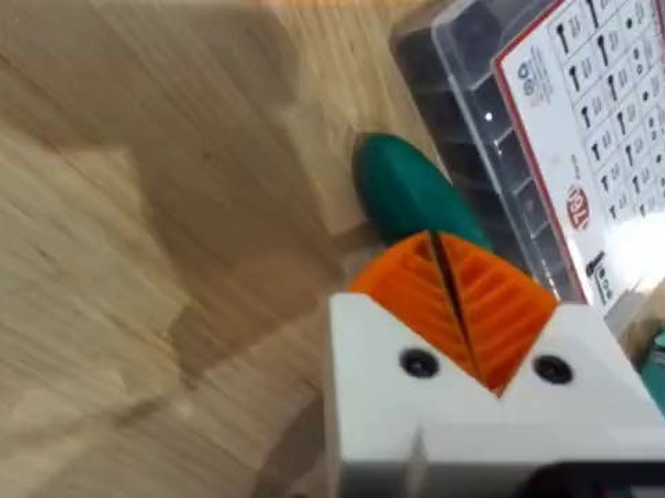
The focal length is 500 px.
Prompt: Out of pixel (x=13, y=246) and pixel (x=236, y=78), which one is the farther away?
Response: pixel (x=236, y=78)

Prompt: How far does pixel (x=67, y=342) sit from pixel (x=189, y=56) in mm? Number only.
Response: 100

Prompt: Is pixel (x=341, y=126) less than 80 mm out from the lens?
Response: No

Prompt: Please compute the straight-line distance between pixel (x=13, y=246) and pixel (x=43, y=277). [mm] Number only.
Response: 12

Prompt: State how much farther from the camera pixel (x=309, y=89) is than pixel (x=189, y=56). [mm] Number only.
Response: 26

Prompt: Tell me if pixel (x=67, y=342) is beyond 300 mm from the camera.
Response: No

